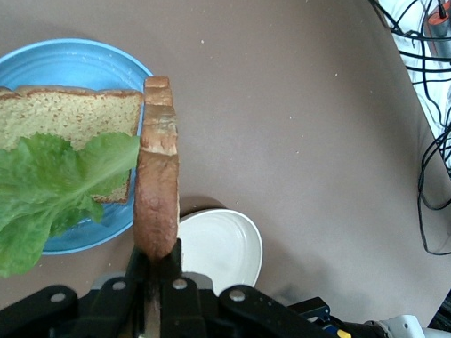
gripper opening for the top slice (millimeters): 17
the top slice depth (millimeters): 142
